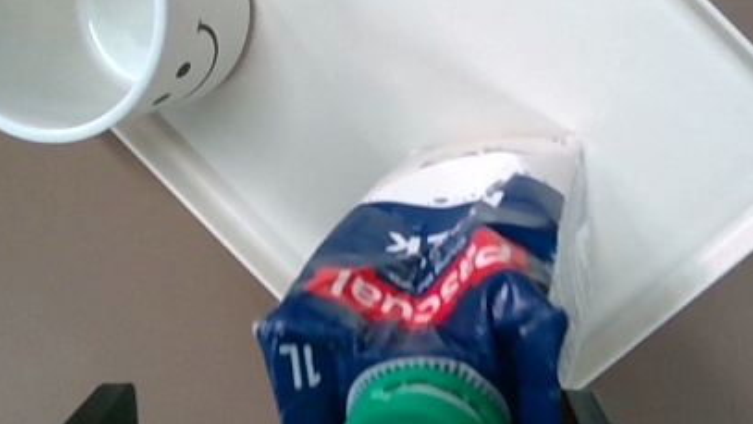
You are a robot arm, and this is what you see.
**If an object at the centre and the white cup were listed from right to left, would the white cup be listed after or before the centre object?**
after

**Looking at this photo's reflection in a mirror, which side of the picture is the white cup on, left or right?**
right

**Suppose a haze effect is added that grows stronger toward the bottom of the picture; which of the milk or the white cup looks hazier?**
the milk

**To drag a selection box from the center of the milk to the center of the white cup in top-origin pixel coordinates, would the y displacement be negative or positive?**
negative

